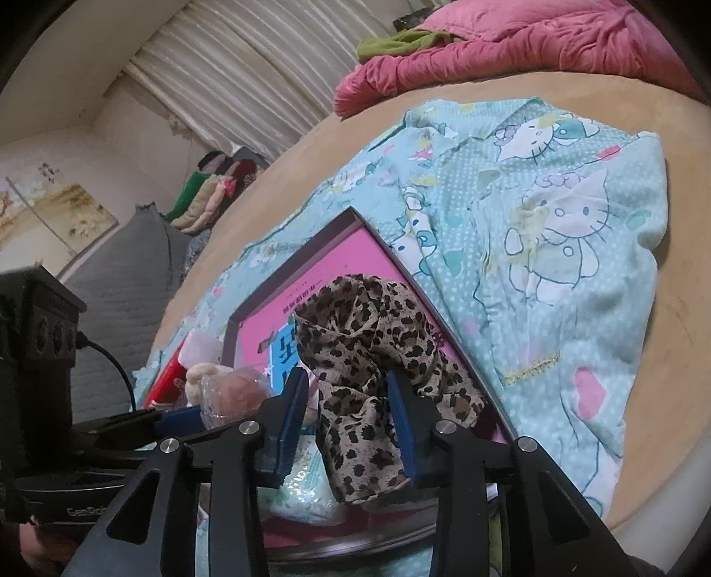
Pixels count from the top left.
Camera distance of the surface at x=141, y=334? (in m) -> Roughly 0.926 m.
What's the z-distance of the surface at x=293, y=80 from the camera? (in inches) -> It's about 77.2 in away.
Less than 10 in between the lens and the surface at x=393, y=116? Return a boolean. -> False
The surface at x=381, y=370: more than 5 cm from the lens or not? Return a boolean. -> True
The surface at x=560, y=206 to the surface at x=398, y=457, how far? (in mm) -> I'd say 192 mm.
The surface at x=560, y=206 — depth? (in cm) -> Its depth is about 14.5 cm.
